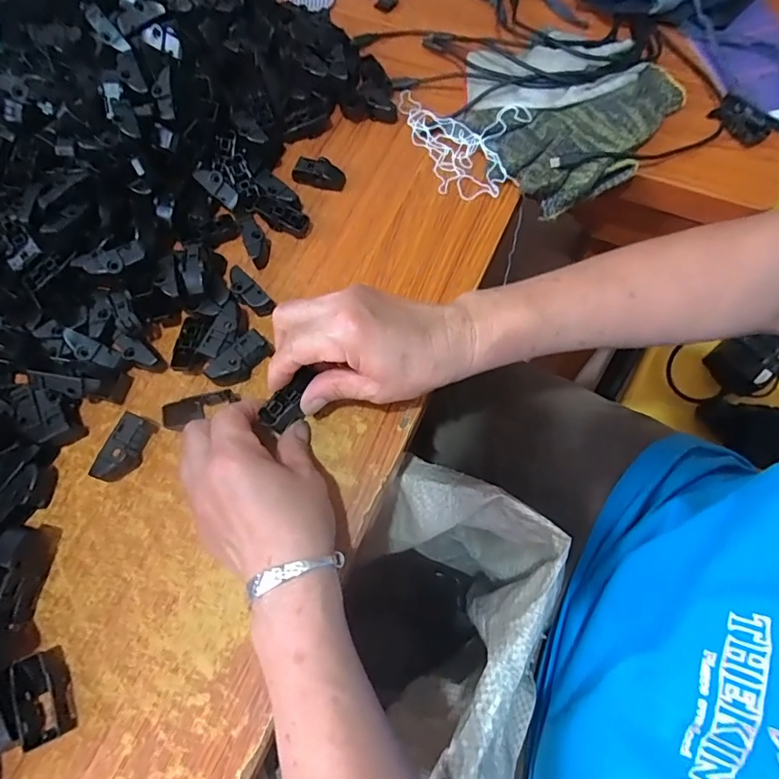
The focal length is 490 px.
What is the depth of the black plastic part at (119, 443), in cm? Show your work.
Endpoints: (142, 416), (105, 482)
Physical size ≈ 5.3 cm
Size in the image = √((142 - 105)² + (482 - 416)²) = 76 px
Distance = focal length · physical size / size in the image = 490 · 5.3 / 76 = 34.2 cm
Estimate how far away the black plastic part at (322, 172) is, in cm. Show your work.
Endpoints: (293, 167), (346, 181)
Physical size ≈ 4.8 cm
Size in the image = √((346 - 293)² + (181 - 167)²) = 55 px
Distance = focal length · physical size / size in the image = 490 · 4.8 / 55 = 42.8 cm
